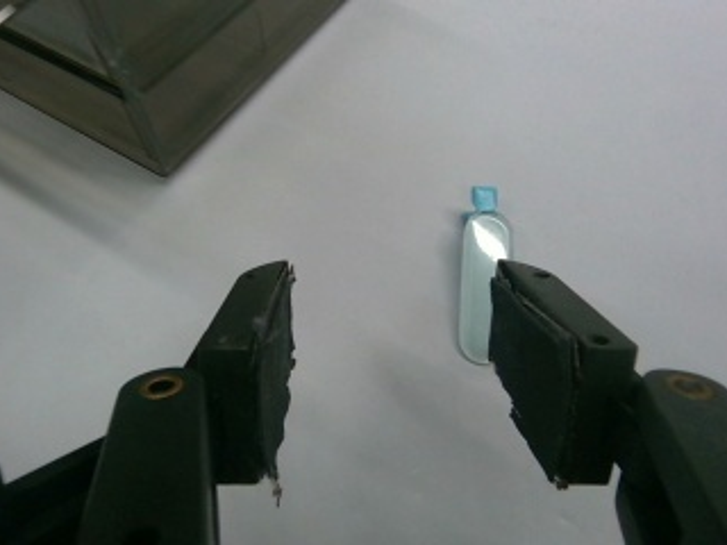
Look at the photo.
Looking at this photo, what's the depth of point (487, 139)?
Around 18.0 centimetres.
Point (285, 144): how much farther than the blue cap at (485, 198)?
Around 2.4 centimetres.
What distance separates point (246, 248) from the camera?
Around 15.6 centimetres.
